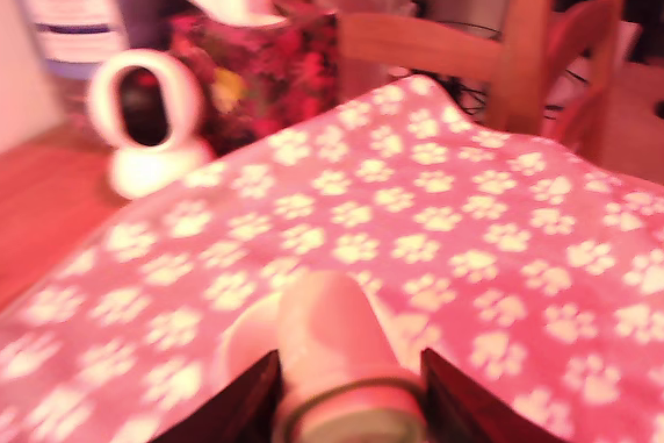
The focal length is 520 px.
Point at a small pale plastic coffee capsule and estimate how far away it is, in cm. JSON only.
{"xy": [348, 416], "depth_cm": 9.7}
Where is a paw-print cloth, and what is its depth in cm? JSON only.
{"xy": [518, 259], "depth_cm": 38.4}
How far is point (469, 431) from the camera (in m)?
0.089
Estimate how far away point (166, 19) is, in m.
0.457
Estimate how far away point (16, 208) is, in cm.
44.7
